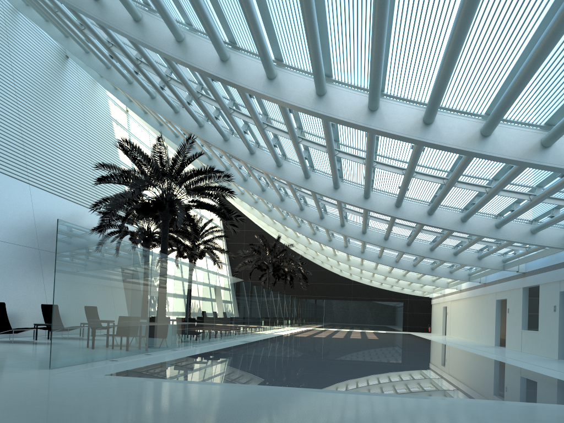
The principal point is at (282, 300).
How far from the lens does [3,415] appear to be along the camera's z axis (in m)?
4.82

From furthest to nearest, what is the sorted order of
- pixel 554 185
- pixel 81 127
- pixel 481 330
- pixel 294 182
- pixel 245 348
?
pixel 481 330 > pixel 81 127 > pixel 245 348 > pixel 294 182 > pixel 554 185

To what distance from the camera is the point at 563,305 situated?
52.3 ft

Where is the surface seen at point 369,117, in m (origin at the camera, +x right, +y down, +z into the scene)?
(1.51, -3.16, 8.27)

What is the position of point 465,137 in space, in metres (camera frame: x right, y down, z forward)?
(3.05, -2.71, 8.00)

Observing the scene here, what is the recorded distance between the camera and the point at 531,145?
7.84m

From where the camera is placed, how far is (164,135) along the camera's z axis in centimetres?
2190

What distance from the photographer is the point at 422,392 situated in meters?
7.76

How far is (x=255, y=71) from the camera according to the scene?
861 cm

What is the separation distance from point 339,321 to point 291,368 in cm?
3370

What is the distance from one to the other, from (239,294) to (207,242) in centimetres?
815

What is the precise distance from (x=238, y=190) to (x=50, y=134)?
33.8 feet

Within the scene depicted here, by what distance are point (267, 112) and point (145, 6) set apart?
3476 mm

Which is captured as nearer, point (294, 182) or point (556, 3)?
point (556, 3)

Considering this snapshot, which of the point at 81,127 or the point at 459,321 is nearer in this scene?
the point at 81,127

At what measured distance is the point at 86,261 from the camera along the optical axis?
9.37 metres

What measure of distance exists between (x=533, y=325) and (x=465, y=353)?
542 cm

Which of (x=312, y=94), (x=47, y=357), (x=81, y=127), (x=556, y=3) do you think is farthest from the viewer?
(x=81, y=127)

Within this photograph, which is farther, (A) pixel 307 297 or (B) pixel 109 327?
(A) pixel 307 297

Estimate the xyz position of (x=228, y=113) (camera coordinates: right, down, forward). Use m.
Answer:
(-1.34, -4.68, 11.97)

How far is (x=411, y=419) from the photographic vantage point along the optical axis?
537 cm

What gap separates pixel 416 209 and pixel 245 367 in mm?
7306

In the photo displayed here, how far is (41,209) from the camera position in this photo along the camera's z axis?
61.3 feet
